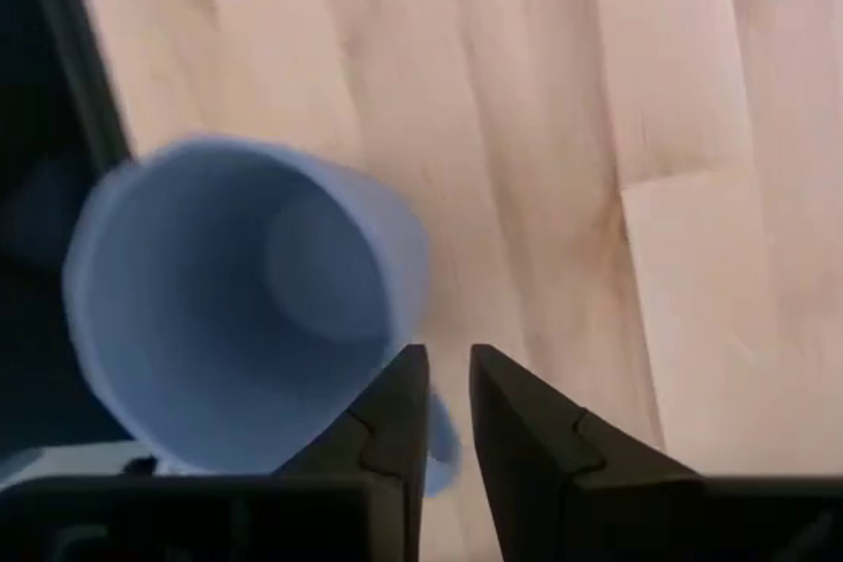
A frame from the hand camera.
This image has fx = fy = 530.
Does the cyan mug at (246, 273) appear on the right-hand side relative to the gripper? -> no
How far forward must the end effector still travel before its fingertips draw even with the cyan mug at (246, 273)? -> 0.102 meters
